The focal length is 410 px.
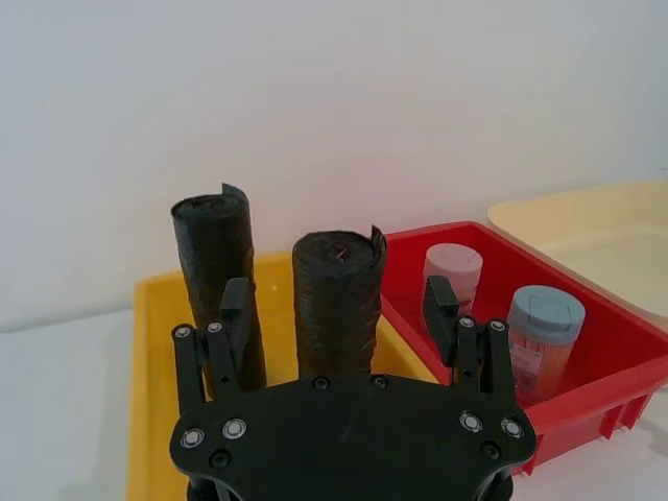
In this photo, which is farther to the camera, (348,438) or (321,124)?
(321,124)

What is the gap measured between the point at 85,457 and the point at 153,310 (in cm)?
11.8

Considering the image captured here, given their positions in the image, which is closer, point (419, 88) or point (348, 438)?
point (348, 438)

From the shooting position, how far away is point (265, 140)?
42.4cm

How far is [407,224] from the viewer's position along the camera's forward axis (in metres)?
0.540

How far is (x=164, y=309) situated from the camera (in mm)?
367

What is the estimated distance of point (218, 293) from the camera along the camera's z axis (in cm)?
26.6

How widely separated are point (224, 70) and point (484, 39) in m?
0.294

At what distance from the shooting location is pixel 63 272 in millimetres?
412

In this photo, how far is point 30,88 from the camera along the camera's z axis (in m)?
0.335

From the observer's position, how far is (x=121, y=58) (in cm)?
34.8

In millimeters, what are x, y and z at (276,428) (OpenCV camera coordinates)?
(-14, 42, 101)

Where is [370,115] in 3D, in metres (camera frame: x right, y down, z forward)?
(0.039, -0.154, 0.453)

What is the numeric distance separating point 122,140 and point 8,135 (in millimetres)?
86

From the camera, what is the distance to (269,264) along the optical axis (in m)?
0.386

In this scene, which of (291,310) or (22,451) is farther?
(291,310)

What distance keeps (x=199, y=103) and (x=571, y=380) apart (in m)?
0.411

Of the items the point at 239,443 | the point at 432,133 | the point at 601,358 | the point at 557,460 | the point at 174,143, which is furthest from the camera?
the point at 432,133

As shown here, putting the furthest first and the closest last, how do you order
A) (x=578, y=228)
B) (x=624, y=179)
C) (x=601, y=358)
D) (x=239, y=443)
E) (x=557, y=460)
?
(x=624, y=179) > (x=578, y=228) > (x=601, y=358) > (x=557, y=460) > (x=239, y=443)

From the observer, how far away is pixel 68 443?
29.8cm

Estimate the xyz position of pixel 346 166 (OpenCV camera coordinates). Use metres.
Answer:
(0.013, -0.101, 0.470)

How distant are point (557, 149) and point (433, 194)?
0.207m

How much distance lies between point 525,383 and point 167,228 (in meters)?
0.365
